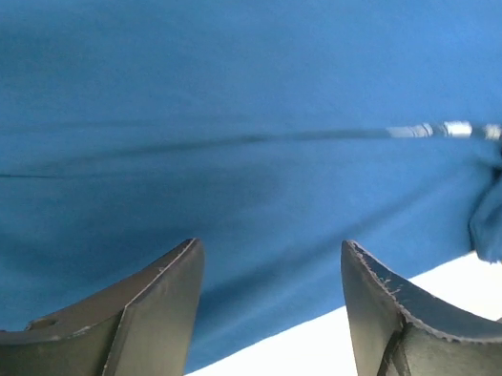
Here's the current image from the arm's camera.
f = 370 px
Q: hand lined up w/ the navy cloth at 134,67 to within 3.6 cm?
A: no
Q: What's the z-distance of the navy cloth at 134,67 from the camera? Roughly is fine.
A: 13 cm
